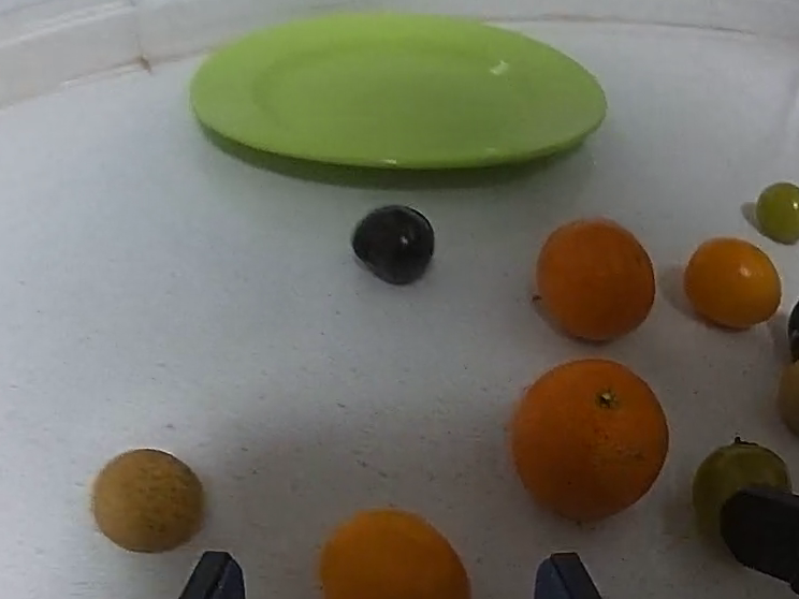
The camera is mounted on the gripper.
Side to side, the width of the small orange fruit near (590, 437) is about 0.039 m.
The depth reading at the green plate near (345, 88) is 0.334 m.
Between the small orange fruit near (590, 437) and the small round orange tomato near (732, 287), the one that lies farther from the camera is the small round orange tomato.
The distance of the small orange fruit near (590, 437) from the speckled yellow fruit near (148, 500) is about 0.103 m.
